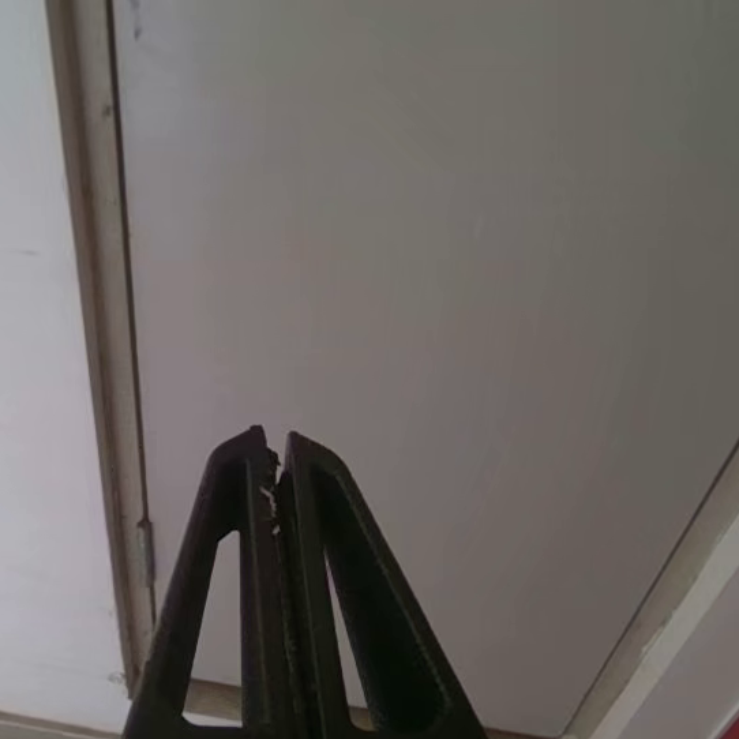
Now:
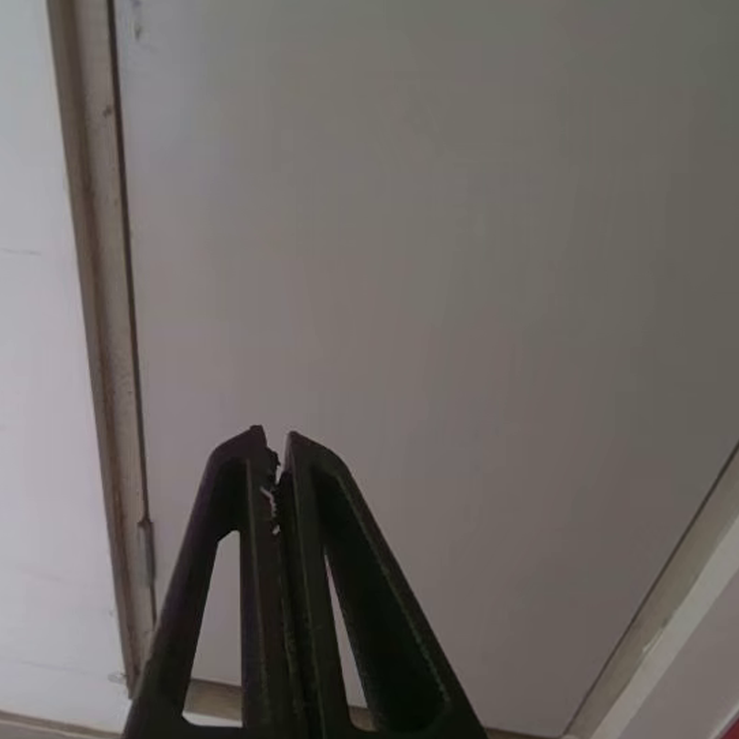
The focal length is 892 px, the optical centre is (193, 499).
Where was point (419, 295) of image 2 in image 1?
[417, 294]
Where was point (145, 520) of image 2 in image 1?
[144, 520]
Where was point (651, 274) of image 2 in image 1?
[649, 274]
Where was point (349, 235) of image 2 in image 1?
[348, 235]
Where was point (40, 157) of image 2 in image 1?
[38, 157]
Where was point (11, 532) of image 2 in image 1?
[10, 532]
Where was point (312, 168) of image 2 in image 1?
[311, 168]
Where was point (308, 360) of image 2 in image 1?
[307, 360]
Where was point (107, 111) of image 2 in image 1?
[105, 111]
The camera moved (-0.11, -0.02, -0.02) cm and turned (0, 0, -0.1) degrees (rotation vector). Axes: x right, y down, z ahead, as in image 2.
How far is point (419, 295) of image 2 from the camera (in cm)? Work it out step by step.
In image 1: (417, 294)
Lens distortion: small
Corrected for the turn = (417, 294) rotated by (0, 0, 0.1) degrees = (417, 294)
Disparity in x = 417 - 419 = -2 px, too small to triangulate
Depth ~ 67.7 cm
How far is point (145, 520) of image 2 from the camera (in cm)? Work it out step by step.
In image 1: (144, 520)
Lens distortion: small
Corrected for the turn = (144, 520) rotated by (0, 0, 0.1) degrees = (144, 520)
Disparity in x = 144 - 145 = -1 px, too small to triangulate
Depth ~ 92.2 cm
